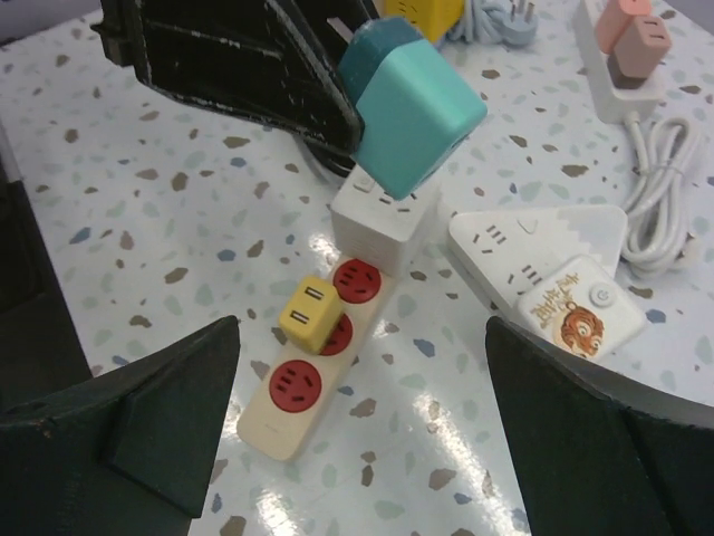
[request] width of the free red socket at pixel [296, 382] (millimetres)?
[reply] 36
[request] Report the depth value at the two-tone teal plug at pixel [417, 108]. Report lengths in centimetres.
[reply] 13.1
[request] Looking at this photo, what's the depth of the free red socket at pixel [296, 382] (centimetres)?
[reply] 30.6
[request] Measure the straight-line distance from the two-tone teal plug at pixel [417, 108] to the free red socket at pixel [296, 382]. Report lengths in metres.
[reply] 0.224
